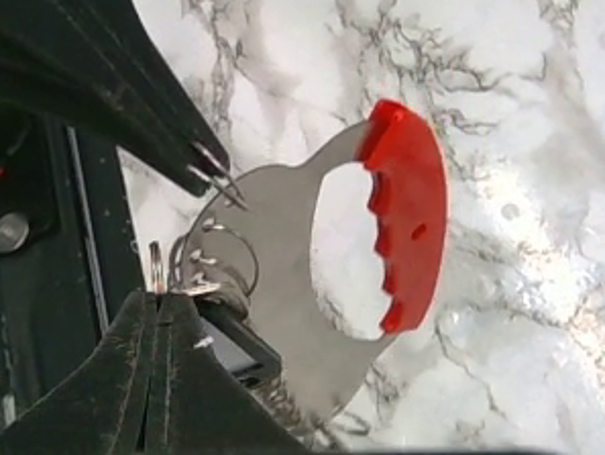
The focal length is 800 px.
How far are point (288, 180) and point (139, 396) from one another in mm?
120

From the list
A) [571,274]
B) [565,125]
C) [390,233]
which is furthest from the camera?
[565,125]

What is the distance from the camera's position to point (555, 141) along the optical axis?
0.427 metres

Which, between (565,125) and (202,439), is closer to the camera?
(202,439)

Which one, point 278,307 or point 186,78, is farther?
point 186,78

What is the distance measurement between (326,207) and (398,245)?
19.9cm

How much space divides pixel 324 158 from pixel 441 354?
0.206 m

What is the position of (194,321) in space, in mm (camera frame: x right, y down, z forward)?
(-17, 15, 124)

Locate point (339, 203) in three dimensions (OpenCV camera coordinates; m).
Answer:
(0.019, -0.014, 0.454)

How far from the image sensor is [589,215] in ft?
1.328

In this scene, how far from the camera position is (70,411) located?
0.289ft

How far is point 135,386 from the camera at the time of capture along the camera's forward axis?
0.096 m

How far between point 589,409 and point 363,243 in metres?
0.135

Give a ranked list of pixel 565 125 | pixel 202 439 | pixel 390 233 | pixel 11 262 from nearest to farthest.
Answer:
1. pixel 202 439
2. pixel 390 233
3. pixel 565 125
4. pixel 11 262

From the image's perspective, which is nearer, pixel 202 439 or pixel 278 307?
pixel 202 439

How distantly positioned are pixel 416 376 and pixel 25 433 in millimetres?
332

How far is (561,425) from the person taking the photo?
369mm

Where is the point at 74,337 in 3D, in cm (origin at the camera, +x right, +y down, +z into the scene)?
(-13.9, 6.7, 47.7)

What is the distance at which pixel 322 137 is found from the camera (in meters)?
0.476

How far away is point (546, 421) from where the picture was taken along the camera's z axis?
1.219ft

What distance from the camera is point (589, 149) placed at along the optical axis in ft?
1.373

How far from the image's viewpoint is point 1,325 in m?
0.495

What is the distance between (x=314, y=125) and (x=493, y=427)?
20.0 cm
